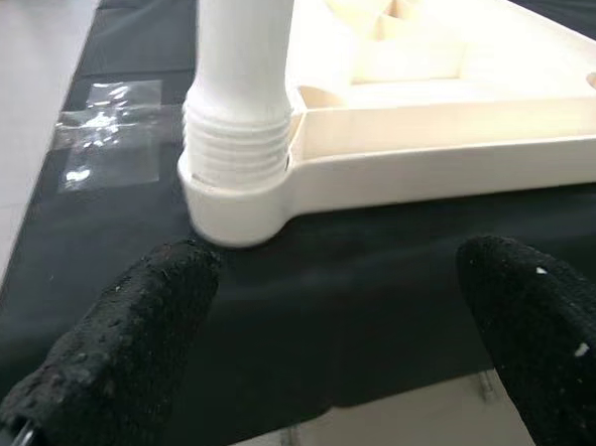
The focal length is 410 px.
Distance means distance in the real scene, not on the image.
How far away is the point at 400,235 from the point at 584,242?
0.11 metres

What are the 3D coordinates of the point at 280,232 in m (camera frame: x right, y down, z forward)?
(-0.009, 0.005, 0.223)

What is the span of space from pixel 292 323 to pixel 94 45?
1.257 ft

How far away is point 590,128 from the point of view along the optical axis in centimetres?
26.6

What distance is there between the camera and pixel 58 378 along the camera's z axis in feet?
0.18

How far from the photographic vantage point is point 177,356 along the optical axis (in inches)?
3.07

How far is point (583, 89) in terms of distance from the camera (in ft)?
0.99

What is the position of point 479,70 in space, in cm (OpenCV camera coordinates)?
(16.6, -14.0, 36.9)

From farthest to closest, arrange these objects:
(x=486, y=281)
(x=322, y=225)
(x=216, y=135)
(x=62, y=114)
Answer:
1. (x=62, y=114)
2. (x=322, y=225)
3. (x=216, y=135)
4. (x=486, y=281)

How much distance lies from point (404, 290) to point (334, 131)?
9.6cm

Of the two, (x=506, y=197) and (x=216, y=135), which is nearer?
(x=216, y=135)

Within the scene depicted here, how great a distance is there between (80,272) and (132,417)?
0.16 metres

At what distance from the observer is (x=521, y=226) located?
0.23 metres

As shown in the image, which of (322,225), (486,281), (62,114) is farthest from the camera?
(62,114)

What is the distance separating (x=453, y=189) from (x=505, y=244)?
0.16m

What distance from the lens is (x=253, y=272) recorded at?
203 millimetres

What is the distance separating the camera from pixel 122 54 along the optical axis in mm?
409

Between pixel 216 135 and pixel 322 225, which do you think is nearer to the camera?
pixel 216 135

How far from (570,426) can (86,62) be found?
449 millimetres

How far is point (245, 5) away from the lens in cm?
14.4

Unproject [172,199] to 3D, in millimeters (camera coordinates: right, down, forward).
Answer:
(-75, -14, 247)

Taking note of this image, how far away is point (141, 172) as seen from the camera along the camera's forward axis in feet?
0.87
